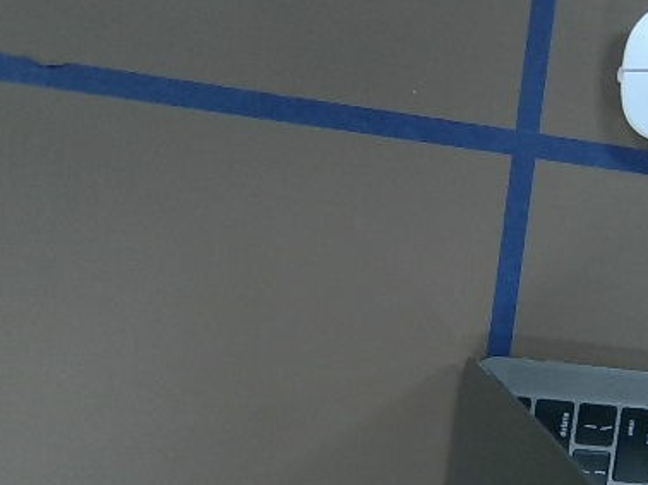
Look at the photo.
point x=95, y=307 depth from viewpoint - 306 mm.
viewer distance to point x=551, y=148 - 315 mm.
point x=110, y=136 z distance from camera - 303 mm.
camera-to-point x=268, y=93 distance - 307 mm.
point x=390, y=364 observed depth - 315 mm.
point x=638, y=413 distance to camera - 311 mm.
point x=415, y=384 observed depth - 316 mm.
